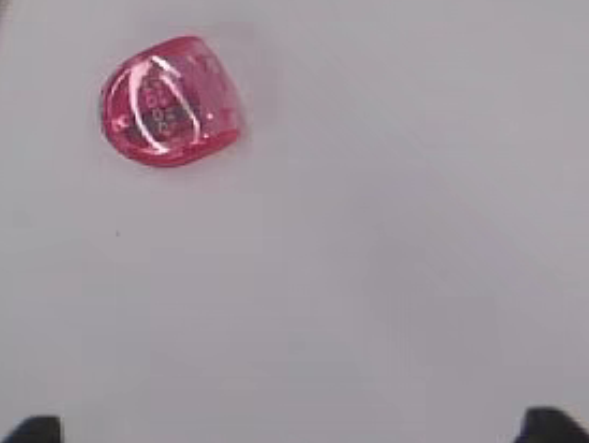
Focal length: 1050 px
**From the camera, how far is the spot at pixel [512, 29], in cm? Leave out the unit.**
33.6

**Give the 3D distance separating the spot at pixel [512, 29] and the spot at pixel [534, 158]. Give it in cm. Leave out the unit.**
4.2

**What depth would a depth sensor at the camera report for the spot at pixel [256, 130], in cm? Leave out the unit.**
33.9

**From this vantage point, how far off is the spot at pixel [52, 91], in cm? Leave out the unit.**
34.3

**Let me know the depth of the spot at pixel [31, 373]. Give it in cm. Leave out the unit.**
34.2

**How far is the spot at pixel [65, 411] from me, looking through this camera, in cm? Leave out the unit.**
34.1

